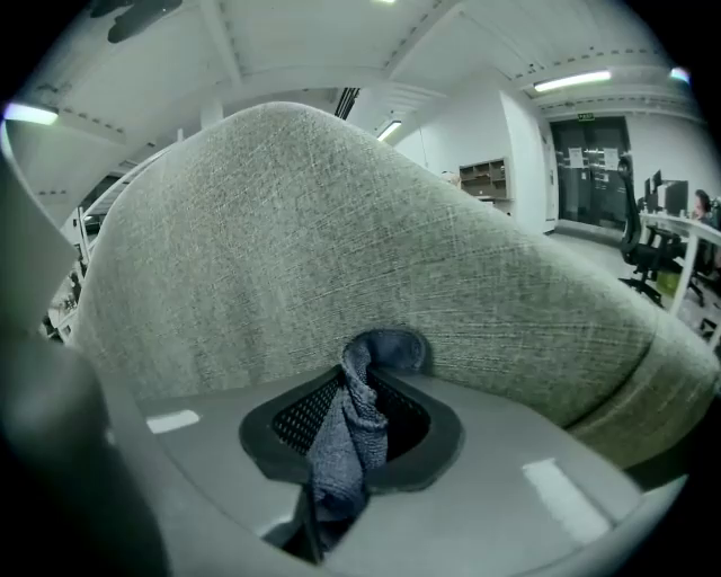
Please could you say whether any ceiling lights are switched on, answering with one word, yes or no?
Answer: Yes
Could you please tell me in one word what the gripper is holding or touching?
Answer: Cloth
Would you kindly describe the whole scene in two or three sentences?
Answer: A wide-angle camera looks past a grey gripper with dark, mesh-like fingertips, with a dark blue-grey piece of fabric at its tips. A large grey-green upholstered surface fills much of the view just beyond it. Behind that is a white-walled office with ceiling lights, desks, a black office chair and dark double doors.
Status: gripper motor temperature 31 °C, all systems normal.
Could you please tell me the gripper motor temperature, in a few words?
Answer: It is 31 °C.
how far away is the spot at pixel <443, 172> from the camera in this shot
Give it in cm.
Answer: 268.3 cm
